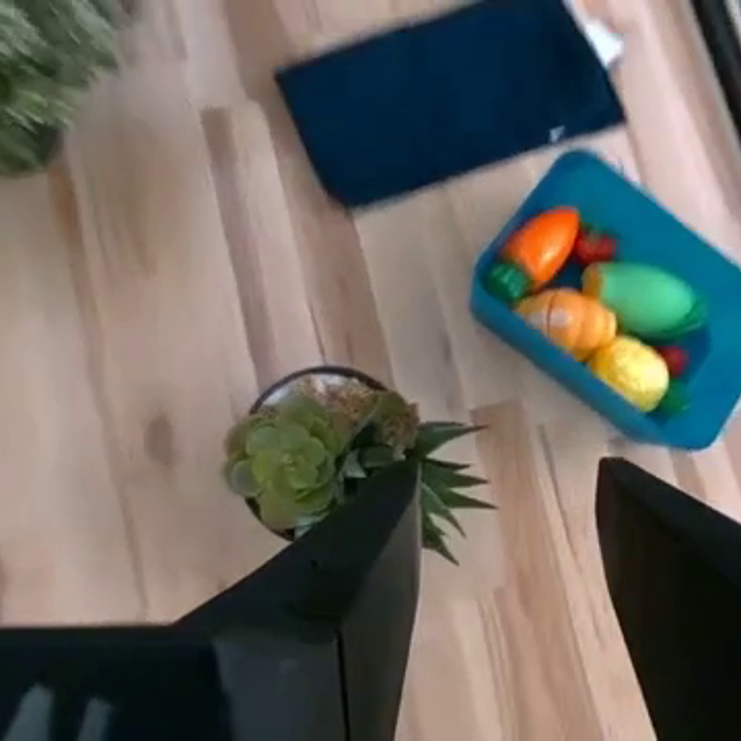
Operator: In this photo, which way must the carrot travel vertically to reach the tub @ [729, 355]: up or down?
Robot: Down
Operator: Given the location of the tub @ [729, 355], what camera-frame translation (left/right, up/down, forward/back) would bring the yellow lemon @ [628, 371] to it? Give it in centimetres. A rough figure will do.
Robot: Right by 8 cm; up by 1 cm; forward by 4 cm
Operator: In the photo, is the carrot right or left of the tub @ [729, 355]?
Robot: Left
